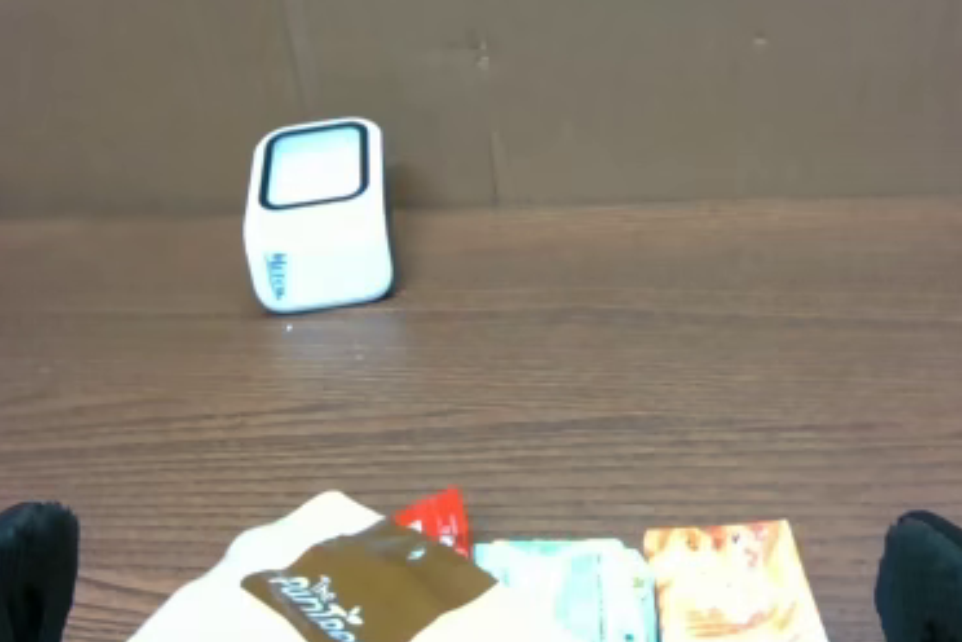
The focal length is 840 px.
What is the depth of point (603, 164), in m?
0.62
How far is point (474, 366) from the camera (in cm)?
45.7
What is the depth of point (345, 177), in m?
0.55
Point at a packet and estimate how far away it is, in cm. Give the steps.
Pixel: (743, 638)
Opposite edges: (664, 631), (815, 610)
Size in the image = sqrt((815 - 664)**2 + (631 - 610)**2) = 152 px
Actual size ~ 4.9 cm
Depth = focal length * actual size / size in the image = 840 * 4.9 / 152 = 27.1 cm
